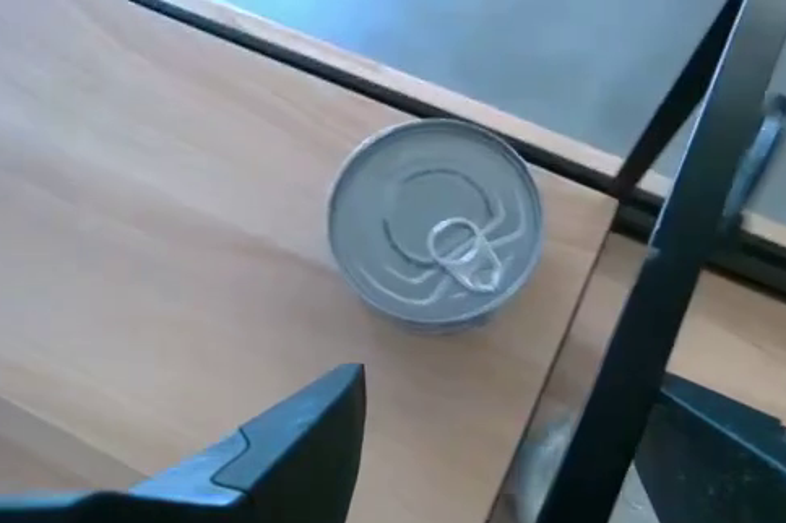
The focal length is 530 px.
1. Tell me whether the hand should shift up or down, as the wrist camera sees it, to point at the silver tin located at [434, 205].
The gripper should go up.
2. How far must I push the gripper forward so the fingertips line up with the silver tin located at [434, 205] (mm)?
The silver tin located at [434, 205] is 112 millimeters ahead.
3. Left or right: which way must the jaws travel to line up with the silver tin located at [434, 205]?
The answer is left.
